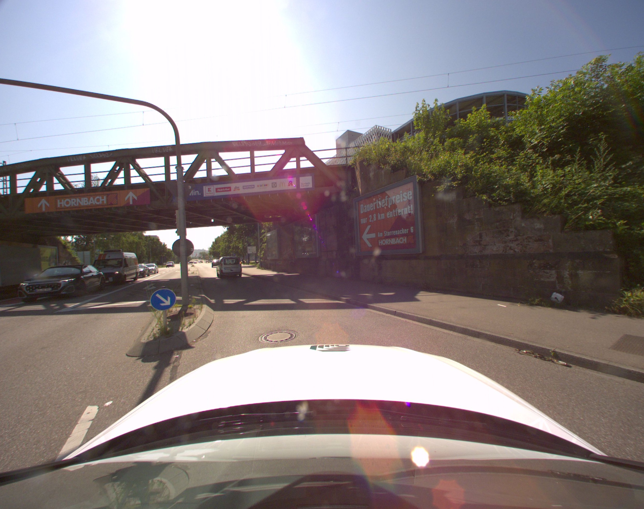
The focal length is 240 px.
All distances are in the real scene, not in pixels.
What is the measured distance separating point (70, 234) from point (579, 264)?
3780 centimetres

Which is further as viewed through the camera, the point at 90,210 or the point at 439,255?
the point at 90,210

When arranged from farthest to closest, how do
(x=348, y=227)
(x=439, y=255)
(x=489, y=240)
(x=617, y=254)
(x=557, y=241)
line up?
(x=348, y=227) > (x=439, y=255) > (x=489, y=240) > (x=557, y=241) > (x=617, y=254)

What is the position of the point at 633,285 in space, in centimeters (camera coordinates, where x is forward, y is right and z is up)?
(489, 623, -64)

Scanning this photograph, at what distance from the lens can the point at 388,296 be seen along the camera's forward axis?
8237 millimetres

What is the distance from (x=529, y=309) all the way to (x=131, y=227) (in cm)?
2869

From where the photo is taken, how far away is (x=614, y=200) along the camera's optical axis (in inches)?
242

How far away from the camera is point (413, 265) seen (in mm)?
9348

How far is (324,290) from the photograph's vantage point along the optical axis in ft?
34.6

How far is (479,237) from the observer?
720 centimetres

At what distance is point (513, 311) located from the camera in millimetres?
5521

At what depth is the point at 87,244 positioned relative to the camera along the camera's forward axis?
4795 cm

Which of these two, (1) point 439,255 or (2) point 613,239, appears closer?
(2) point 613,239

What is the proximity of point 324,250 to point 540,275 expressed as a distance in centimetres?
1122

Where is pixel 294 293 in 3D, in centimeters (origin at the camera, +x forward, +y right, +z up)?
(1069, -143, -178)

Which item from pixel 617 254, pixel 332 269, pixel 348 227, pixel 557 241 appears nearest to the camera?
pixel 617 254

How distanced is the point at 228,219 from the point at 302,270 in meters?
8.54

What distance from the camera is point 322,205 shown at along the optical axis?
18134 mm

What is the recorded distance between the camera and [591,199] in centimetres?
593

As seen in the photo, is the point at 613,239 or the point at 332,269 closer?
the point at 613,239

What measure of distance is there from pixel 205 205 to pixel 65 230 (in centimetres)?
1797

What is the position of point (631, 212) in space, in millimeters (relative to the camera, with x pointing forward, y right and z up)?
(5906, 7466, 981)

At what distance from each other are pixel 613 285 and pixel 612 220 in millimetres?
1676
